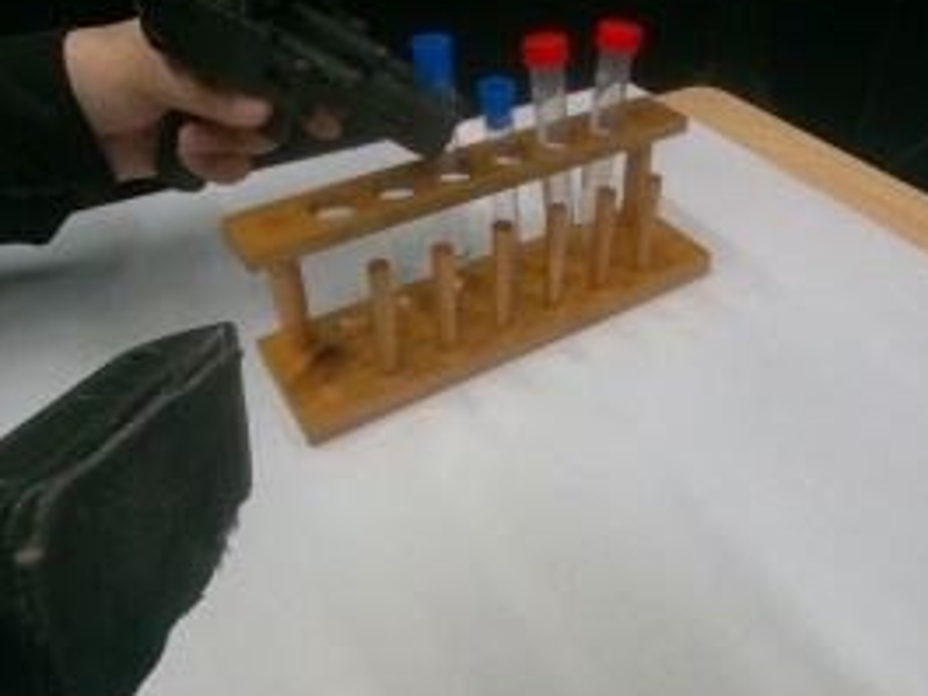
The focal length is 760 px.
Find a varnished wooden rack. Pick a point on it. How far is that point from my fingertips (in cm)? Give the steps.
Where the fingertips would meet: pixel (597, 355), depth ≈ 11.2 cm
Varnished wooden rack: pixel (362, 358), depth ≈ 35.8 cm
Forward = object depth - fingertip depth = 35.8 - 11.2 = 24.6 cm
Right of the fingertips ≈ -9.1 cm
Down from the fingertips ≈ 1.6 cm
Straight-line distance = √(forward² + right² + down²) = √(24.6² + (-9.1)² + 1.6²) = 26.3 cm
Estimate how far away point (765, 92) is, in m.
1.639
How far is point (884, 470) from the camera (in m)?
0.328
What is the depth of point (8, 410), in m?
0.349
